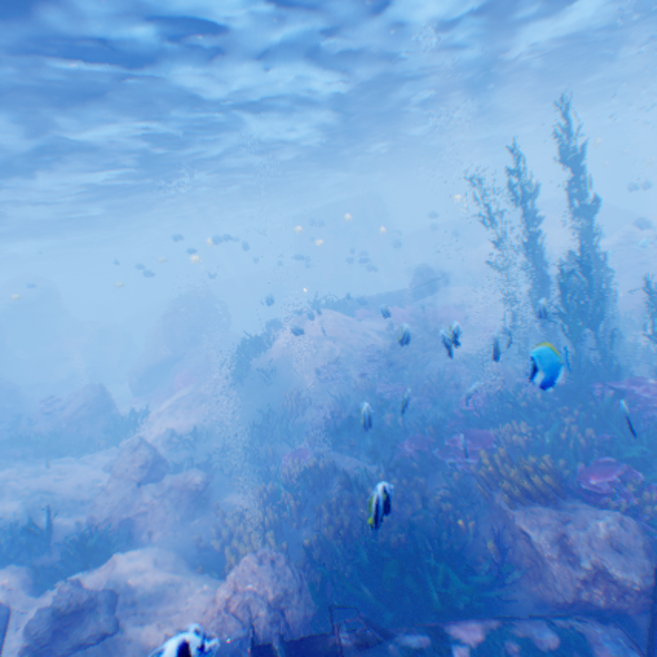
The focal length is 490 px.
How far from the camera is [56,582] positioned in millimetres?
10842

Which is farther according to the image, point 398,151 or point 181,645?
point 398,151

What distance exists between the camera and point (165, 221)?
4535 cm

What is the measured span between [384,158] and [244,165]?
1412 centimetres

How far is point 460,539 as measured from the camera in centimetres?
999

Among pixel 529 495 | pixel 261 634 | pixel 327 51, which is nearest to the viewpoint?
pixel 261 634

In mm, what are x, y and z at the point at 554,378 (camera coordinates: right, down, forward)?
(2236, 495, 5158)

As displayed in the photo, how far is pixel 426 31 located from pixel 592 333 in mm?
11093

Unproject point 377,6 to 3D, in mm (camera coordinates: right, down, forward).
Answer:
(1318, -9089, 13881)

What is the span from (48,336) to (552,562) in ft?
140

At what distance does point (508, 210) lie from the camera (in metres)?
44.4

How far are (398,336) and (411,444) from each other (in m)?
4.91

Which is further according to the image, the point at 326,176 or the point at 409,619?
the point at 326,176

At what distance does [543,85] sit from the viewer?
2831cm

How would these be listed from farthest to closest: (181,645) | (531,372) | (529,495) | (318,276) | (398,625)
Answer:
(318,276)
(529,495)
(398,625)
(531,372)
(181,645)

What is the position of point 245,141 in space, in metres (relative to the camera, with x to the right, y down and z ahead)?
(-4.24, -9.47, 24.42)

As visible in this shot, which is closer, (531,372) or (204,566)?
(531,372)

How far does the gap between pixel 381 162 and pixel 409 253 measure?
8.69 m

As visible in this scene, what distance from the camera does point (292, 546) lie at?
37.1ft

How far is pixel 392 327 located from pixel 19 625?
19666mm

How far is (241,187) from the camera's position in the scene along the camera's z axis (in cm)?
3711

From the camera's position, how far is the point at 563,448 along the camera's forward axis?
10.9m

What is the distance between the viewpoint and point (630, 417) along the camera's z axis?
1237cm
